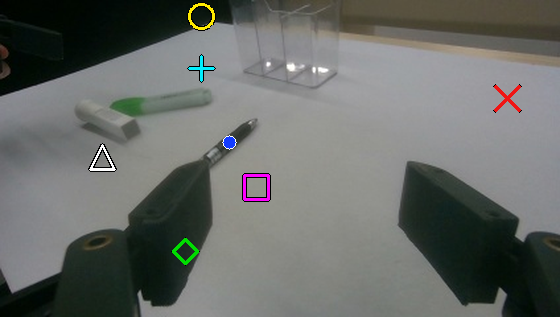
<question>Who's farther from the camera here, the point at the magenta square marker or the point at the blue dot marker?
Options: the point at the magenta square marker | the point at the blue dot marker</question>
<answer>the point at the blue dot marker</answer>
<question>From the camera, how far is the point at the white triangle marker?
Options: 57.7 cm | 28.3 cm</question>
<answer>28.3 cm</answer>
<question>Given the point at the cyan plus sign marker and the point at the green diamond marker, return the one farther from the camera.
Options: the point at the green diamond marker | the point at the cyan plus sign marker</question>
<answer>the point at the cyan plus sign marker</answer>
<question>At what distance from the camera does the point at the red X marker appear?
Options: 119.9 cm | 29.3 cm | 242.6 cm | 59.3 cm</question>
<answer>29.3 cm</answer>
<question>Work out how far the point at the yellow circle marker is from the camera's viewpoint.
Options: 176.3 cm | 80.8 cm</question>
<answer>80.8 cm</answer>
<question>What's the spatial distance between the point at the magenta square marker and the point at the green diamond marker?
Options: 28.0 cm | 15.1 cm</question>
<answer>15.1 cm</answer>
